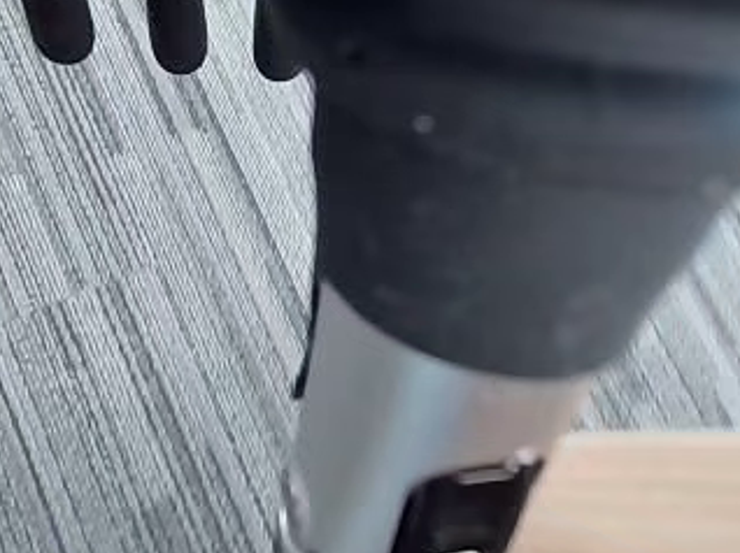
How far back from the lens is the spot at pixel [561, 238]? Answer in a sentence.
The distance between the lens and the spot at pixel [561, 238] is 51 millimetres.

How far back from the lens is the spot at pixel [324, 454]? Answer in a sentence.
The distance between the lens and the spot at pixel [324, 454] is 66 millimetres.

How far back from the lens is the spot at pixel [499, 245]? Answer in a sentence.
The distance between the lens and the spot at pixel [499, 245] is 51 millimetres.

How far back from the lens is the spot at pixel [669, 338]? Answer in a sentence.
The distance between the lens and the spot at pixel [669, 338] is 804 millimetres.

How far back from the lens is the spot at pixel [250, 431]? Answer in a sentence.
The distance between the lens and the spot at pixel [250, 431] is 531 millimetres.

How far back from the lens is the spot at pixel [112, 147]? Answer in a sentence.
The distance between the lens and the spot at pixel [112, 147] is 519 millimetres.

